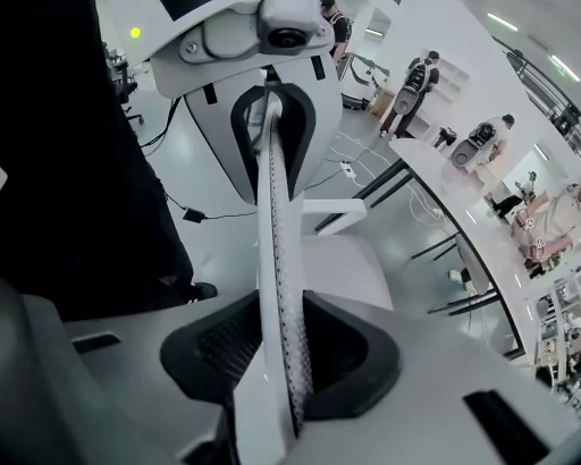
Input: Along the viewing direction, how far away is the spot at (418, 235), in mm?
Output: That's 1509 mm.
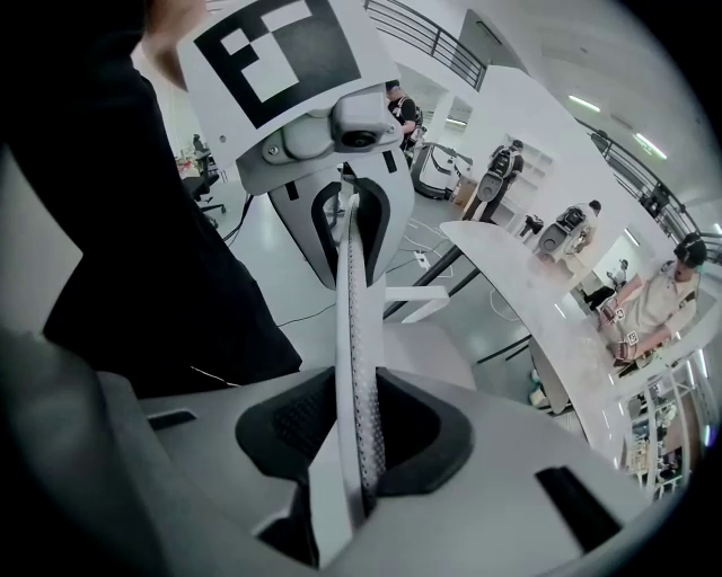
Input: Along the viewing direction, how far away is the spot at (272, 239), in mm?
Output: That's 1492 mm.
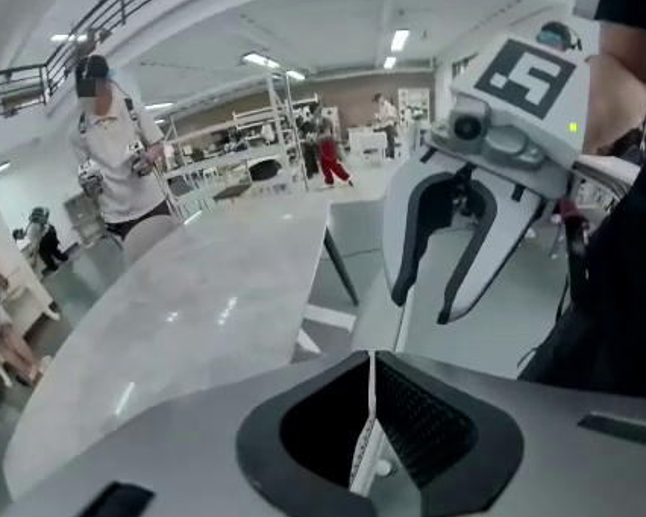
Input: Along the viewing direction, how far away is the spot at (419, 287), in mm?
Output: That's 1372 mm.
